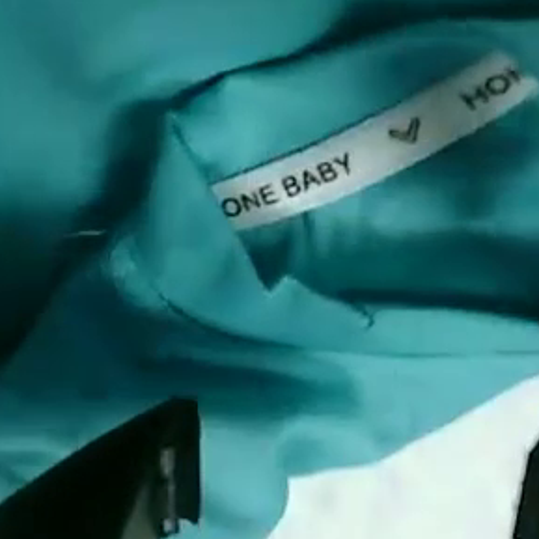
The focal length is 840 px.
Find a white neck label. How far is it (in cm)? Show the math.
Position in the image: (396, 140)
Edges: (367, 119), (393, 175)
Apparent size = √((393 - 367)² + (175 - 119)²) = 62 px
Real size ≈ 1.1 cm
Depth = focal length · real size / apparent size = 840 · 1.1 / 62 = 14.9 cm
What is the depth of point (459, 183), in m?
0.148
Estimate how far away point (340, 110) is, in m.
0.143
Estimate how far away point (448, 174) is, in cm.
14.7
